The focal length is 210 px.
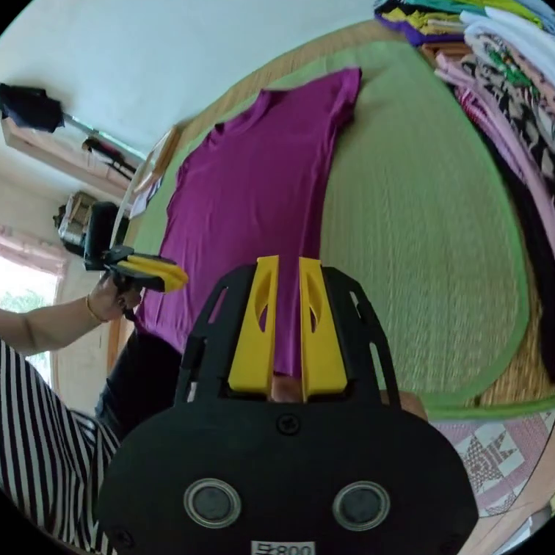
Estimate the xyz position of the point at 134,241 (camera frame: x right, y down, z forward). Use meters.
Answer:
(-0.938, -0.224, 1.163)

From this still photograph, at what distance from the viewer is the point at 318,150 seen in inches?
14.45

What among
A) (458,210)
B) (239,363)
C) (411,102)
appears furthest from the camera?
(411,102)

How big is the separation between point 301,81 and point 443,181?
0.598 metres

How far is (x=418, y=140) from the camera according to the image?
24.5cm

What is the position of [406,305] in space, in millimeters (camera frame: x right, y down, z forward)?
(158, 37, 224)

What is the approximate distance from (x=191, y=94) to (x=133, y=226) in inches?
39.36

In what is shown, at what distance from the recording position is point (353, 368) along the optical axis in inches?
2.54

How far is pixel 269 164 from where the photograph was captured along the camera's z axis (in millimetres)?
454

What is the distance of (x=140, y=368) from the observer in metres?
0.648

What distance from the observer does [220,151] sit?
65.1cm

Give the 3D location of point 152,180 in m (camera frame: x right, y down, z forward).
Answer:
(-0.871, -0.646, 1.183)

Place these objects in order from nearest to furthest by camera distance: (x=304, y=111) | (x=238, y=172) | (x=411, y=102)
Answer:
1. (x=411, y=102)
2. (x=304, y=111)
3. (x=238, y=172)

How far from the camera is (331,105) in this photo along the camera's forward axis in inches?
14.74

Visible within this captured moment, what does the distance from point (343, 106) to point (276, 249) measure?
0.348m

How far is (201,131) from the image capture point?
3.025ft

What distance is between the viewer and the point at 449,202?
0.208 metres

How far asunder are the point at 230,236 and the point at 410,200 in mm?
378

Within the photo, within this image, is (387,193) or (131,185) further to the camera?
(131,185)

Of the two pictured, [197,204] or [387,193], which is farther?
[197,204]

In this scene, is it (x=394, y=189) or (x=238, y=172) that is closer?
(x=394, y=189)

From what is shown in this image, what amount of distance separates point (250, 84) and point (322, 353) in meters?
1.167

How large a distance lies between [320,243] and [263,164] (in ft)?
0.943
